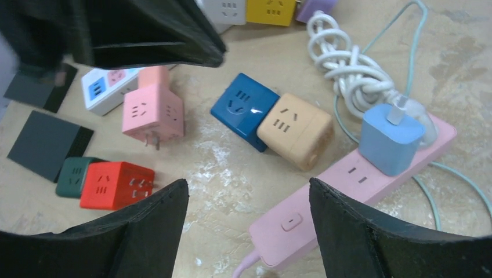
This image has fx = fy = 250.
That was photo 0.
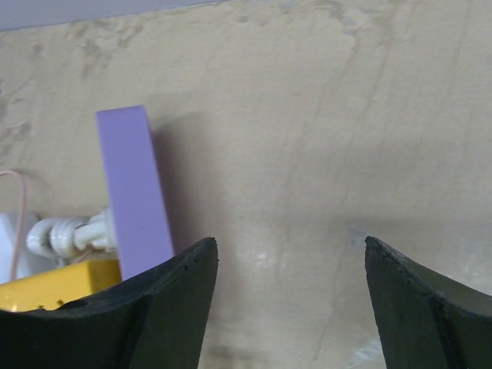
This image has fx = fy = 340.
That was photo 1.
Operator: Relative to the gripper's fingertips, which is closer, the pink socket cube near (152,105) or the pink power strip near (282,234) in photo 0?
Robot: The pink power strip
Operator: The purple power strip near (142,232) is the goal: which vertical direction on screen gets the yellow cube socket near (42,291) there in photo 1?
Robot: Up
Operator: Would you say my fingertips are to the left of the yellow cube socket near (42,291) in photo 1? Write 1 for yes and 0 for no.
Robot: 0
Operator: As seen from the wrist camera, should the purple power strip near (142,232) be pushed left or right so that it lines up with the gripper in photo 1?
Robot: Right
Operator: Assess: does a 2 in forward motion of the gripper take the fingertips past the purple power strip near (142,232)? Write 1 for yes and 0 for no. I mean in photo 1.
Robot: 1
